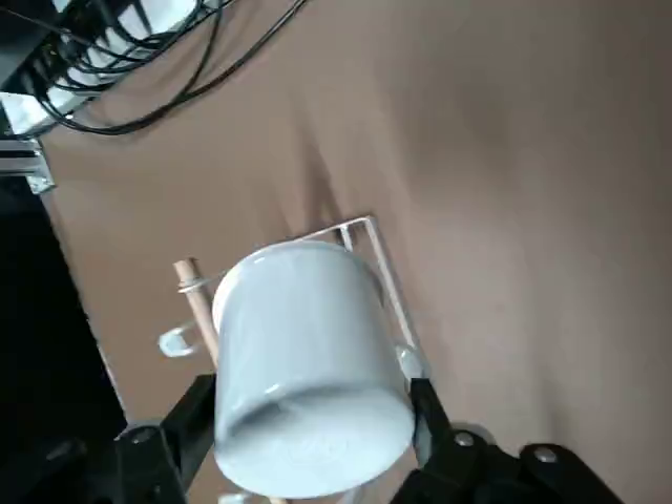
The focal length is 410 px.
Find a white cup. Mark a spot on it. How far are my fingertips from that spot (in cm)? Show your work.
Where the fingertips would meet: at (316, 390), depth ≈ 15.6 cm
White cup: at (313, 412), depth ≈ 11.7 cm
Forward = object depth - fingertip depth = 11.7 - 15.6 = -3.9 cm
Right of the fingertips ≈ 0.1 cm
Down from the fingertips ≈ -0.6 cm
Total distance = √(forward² + right² + down²) = √((-3.9)² + 0.1² + (-0.6)²) = 3.9 cm
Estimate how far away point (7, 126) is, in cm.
58.2
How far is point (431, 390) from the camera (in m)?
0.131
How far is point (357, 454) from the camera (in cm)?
13.0
